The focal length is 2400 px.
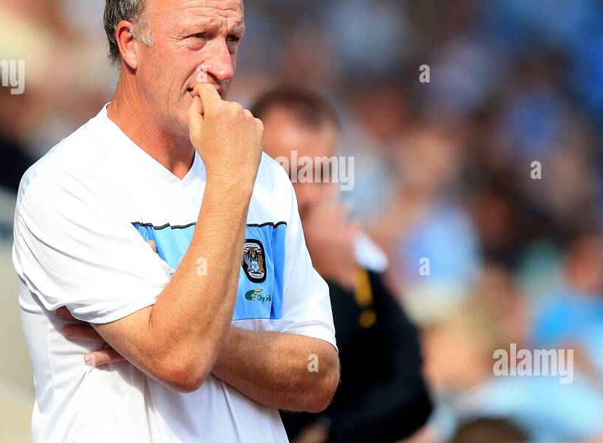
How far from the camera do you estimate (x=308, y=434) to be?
619 centimetres

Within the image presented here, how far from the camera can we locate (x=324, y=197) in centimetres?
657

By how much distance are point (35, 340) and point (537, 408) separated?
658cm

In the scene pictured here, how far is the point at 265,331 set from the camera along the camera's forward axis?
3.82m

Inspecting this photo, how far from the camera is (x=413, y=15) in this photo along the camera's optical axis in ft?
38.2

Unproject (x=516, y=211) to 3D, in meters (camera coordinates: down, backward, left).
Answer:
(-0.05, -11.18, -1.00)

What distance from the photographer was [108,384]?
11.9 feet

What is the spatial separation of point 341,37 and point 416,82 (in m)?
0.41

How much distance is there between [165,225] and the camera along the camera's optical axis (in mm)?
3730

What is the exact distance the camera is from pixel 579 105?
11724mm

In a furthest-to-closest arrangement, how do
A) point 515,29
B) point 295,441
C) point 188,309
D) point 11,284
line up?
point 515,29 → point 11,284 → point 295,441 → point 188,309

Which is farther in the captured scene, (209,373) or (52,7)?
(52,7)

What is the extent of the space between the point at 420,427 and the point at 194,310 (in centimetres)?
310

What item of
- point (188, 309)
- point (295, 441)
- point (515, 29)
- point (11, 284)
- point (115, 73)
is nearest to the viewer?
point (188, 309)

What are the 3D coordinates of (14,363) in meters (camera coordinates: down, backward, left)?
(0.59, -9.94, 1.19)

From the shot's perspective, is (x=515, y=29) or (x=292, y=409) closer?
(x=292, y=409)

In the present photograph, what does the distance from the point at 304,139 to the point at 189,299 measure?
3.11 metres

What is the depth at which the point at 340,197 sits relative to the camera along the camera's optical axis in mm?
8968

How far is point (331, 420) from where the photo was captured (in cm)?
622

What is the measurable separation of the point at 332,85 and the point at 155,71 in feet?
24.5

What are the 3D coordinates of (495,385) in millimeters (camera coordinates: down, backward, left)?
(693, -10118, -820)

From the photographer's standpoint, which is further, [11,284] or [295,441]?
[11,284]

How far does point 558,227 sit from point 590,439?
4.49ft
